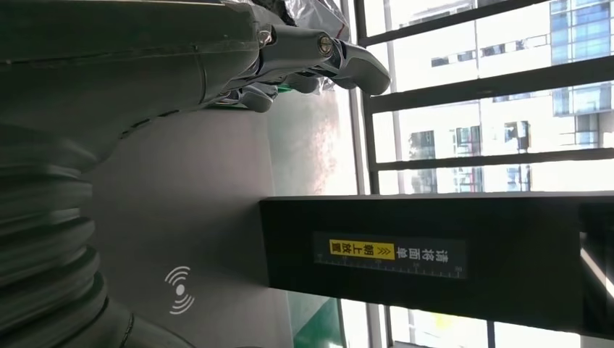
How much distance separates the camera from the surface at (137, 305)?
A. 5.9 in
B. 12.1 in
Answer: B. 12.1 in
